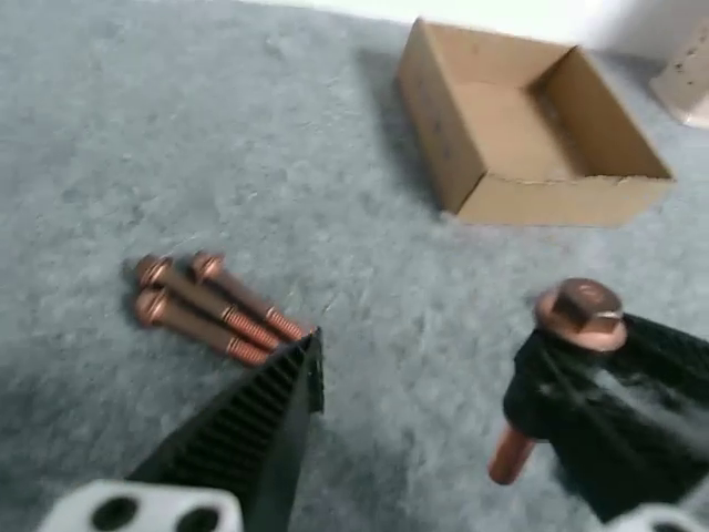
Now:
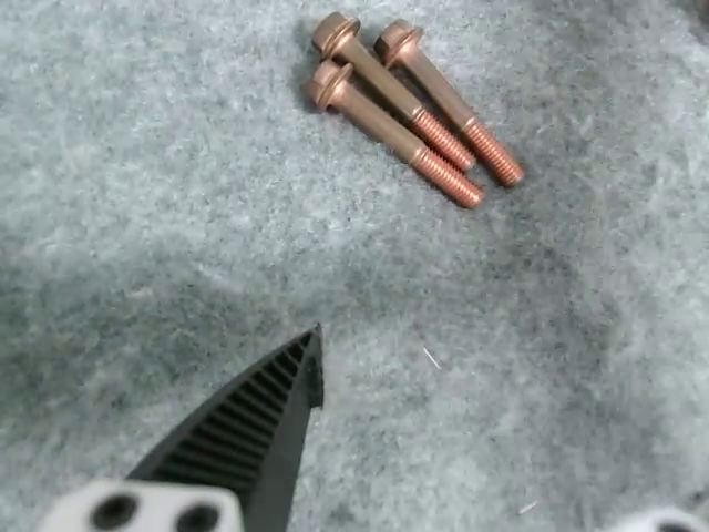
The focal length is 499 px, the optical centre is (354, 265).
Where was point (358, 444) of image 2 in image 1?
out of view
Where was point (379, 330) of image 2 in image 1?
hidden
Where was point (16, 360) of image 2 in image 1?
out of view
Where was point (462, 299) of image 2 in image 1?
hidden
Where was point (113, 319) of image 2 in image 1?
out of view
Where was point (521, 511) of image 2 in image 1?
out of view
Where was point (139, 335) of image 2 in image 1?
out of view
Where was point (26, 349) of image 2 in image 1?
out of view
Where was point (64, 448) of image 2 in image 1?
out of view
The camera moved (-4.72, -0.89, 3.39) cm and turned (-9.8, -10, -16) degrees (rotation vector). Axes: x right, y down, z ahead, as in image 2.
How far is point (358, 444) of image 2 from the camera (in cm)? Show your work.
In image 1: out of view, so can't triangulate
Estimated depth ~ 16.5 cm
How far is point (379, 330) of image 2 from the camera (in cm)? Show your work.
In image 1: hidden, so can't triangulate
Estimated depth ~ 17.4 cm
